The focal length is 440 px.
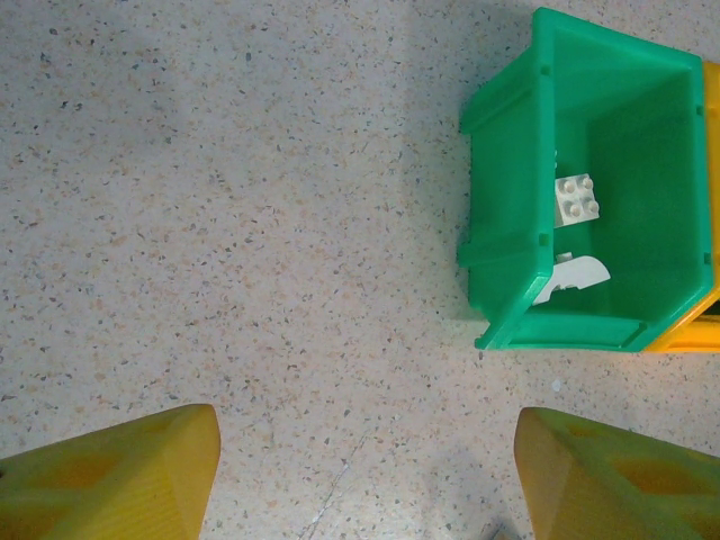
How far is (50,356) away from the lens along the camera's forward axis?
211mm

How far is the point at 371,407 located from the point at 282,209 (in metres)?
0.127

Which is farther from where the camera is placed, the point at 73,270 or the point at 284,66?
the point at 284,66

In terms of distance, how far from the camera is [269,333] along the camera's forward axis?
0.802 ft

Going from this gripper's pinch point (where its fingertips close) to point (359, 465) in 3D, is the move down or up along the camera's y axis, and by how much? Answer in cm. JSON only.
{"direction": "down", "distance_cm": 7.9}

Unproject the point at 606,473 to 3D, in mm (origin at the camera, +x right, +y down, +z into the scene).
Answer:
(36, 30, 63)

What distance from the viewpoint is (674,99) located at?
26.5cm

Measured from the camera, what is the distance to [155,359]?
8.87 inches

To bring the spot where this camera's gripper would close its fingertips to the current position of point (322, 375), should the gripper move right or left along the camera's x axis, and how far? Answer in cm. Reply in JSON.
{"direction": "left", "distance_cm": 2.3}

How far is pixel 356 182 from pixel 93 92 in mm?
150

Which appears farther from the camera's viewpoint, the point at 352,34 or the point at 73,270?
the point at 352,34

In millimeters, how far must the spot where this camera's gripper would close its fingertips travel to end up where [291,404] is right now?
161

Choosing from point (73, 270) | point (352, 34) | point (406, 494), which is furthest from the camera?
point (352, 34)

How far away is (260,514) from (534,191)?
22.1 cm

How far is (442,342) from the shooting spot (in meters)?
0.277

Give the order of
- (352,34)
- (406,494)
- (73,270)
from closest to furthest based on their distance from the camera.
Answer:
(73,270)
(406,494)
(352,34)

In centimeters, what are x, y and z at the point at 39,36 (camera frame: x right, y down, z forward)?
(-16.6, -12.0, 22.4)

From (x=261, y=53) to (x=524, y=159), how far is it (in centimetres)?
16.5

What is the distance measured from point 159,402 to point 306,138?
16.8 cm

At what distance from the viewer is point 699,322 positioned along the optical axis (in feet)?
0.942

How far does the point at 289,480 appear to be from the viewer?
0.239 meters

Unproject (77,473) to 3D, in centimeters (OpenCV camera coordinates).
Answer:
(-4.6, 3.3, 7.0)

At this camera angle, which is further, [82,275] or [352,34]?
[352,34]

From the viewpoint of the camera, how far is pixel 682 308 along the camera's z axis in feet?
0.833

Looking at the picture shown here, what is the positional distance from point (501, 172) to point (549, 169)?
0.127 ft

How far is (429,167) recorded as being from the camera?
287 mm

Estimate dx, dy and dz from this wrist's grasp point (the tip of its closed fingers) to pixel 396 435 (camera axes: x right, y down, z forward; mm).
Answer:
(21, 65, 168)
